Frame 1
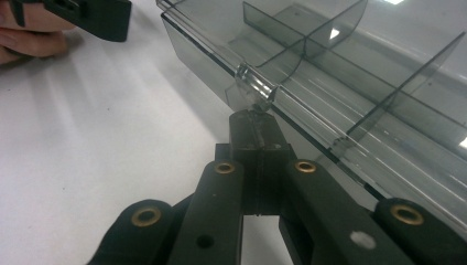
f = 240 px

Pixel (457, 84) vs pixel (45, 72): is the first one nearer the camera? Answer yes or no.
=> yes
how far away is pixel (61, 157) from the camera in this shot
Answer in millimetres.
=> approximately 149 millimeters
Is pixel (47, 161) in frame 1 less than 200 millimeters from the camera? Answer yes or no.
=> yes
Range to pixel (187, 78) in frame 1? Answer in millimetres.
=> approximately 173 millimeters
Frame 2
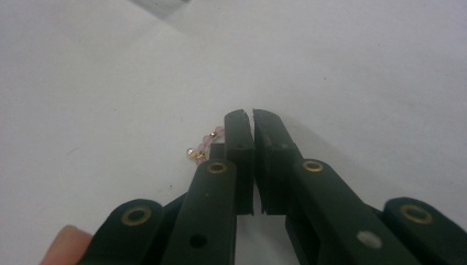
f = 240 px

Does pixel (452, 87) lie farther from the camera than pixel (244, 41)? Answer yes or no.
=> no
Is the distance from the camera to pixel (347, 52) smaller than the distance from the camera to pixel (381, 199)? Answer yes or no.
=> no
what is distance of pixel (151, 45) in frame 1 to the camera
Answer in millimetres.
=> approximately 201 millimeters
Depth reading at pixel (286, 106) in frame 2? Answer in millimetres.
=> approximately 116 millimeters
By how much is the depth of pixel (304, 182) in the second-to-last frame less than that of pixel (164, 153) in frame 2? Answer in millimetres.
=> 54 millimeters
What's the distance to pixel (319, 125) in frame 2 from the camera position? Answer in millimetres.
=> approximately 108 millimeters
